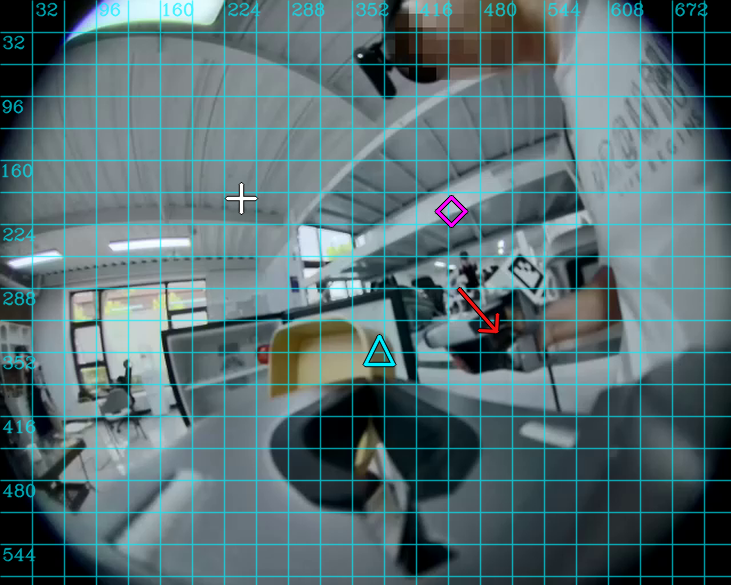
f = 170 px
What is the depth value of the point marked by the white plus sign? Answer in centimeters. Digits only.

185.3

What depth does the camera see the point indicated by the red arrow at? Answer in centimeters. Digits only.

19.7

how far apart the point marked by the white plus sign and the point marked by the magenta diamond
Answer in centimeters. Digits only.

259.3

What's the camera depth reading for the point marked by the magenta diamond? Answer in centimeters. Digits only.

44.9

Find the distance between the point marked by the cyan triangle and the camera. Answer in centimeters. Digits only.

12.9

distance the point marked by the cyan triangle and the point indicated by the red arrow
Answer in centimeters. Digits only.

17.8

